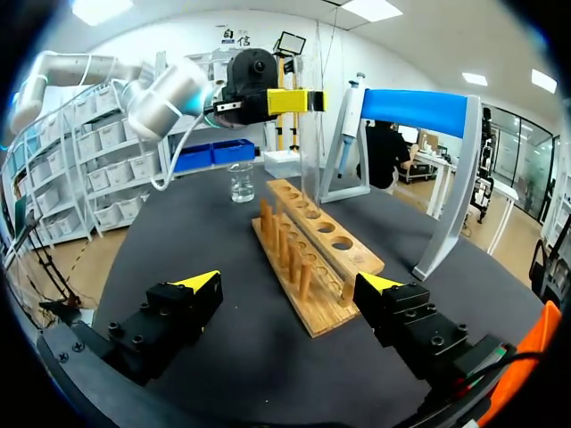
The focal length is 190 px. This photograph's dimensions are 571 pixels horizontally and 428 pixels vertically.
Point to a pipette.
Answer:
(350,117)

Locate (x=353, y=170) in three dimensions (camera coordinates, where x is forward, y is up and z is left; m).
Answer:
(2.914, 0.611, -1.053)

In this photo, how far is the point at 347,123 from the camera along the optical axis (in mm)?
323

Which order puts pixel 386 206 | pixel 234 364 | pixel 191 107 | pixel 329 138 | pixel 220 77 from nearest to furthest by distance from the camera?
pixel 234 364 < pixel 191 107 < pixel 386 206 < pixel 220 77 < pixel 329 138

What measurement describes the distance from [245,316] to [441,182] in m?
1.847

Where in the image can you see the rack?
[312, 245]

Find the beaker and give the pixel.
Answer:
(239,183)

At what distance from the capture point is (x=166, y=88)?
23.0 centimetres

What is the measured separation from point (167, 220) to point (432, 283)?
530 mm

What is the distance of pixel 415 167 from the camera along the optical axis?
2.821 m

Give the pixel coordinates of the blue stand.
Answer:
[419, 107]

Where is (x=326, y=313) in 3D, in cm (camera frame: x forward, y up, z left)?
(17.5, -11.2, -4.0)

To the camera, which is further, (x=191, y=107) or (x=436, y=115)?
(x=191, y=107)

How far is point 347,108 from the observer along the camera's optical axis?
31.6cm

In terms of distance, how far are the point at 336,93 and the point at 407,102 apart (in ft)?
8.867

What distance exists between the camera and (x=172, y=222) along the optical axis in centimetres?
36.7

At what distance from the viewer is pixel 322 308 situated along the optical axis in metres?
0.181

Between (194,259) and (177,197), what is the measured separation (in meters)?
0.311

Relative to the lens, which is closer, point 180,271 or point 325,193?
point 180,271

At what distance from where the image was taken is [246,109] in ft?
0.673

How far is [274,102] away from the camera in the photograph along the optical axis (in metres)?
0.157
